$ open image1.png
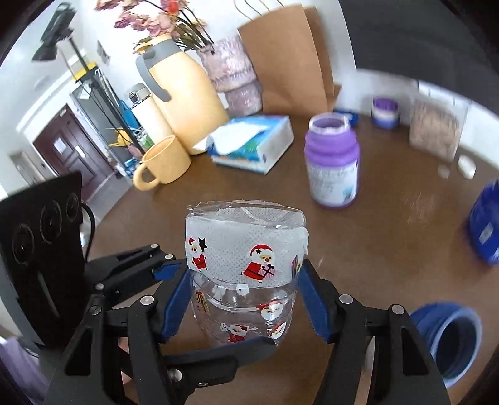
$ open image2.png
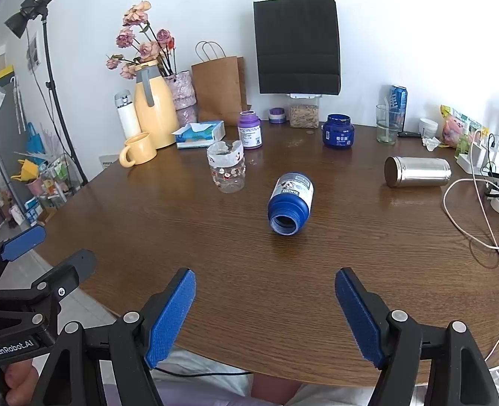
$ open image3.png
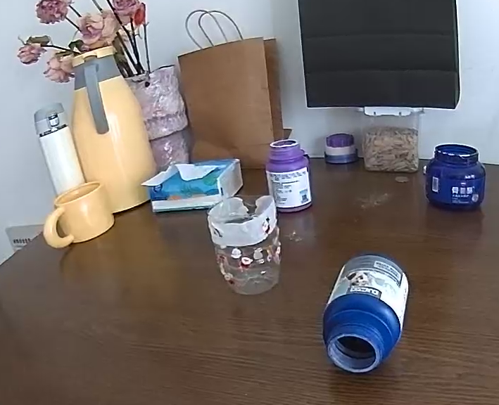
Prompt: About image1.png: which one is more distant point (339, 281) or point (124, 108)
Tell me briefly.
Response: Given point (339, 281) and point (124, 108), the farther one from the lens is point (124, 108).

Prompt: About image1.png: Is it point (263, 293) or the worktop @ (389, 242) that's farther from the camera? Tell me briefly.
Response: Comparing the worktop @ (389, 242) and point (263, 293), the more distant object is the worktop @ (389, 242).

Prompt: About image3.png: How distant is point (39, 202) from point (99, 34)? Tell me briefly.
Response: Measured point to point, point (99, 34) and point (39, 202) are 77.8 cm apart.

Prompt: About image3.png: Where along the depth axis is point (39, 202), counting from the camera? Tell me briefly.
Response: The z-distance from the camera to point (39, 202) is 134.7 cm.

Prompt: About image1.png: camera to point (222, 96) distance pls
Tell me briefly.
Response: Relative to the camera, point (222, 96) sits at a depth of 47.7 cm.

